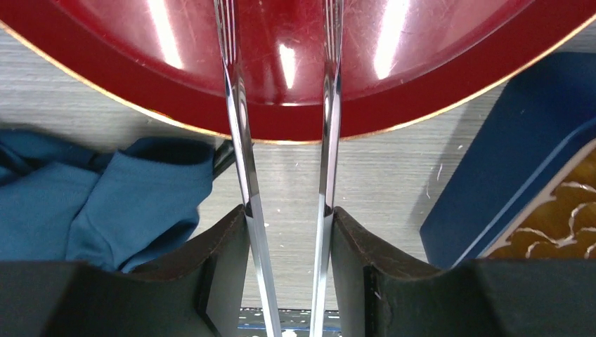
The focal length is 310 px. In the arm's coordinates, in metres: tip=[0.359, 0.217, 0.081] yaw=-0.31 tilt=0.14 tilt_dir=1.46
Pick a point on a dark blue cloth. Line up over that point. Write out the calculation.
Dark blue cloth: pixel (98, 208)
Going straight down, the gripper lands at: (292, 130)
Error right in the picture: about -0.135 m
Error up in the picture: about -0.045 m
Picture right, in the arm's axes = (cos(yaw), sin(yaw)) = (cos(-0.31), sin(-0.31)) = (0.952, -0.305)
Picture up, in the arm's axes = (-sin(yaw), cos(yaw)) = (0.305, 0.952)
Move = error right * picture right + error up * picture up = -0.135 * (0.952, -0.305) + (-0.045) * (0.305, 0.952) = (-0.142, -0.002) m
Target = tip + move = (0.359, 0.217) + (-0.142, -0.002) = (0.217, 0.215) m
Length of the move = sqrt((-0.142)^2 + (-0.002)^2) = 0.142 m
Lined up to begin with (within 0.02 m)? 0.142 >= 0.02, so no
